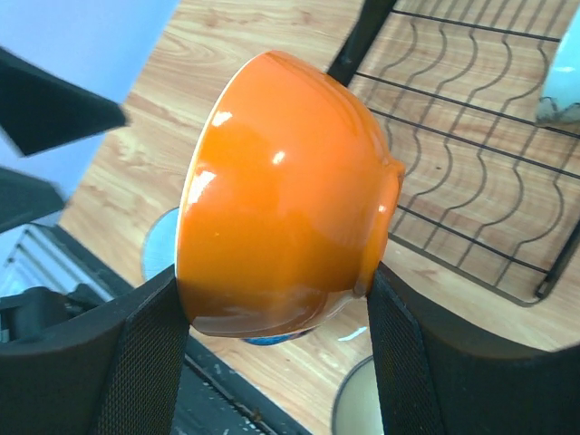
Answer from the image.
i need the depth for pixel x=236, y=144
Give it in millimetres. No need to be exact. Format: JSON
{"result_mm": 111}
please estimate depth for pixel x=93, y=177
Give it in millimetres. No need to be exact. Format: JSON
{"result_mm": 683}
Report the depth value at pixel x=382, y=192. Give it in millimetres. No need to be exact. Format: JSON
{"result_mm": 127}
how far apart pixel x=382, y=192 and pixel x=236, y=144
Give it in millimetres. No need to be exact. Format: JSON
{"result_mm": 50}
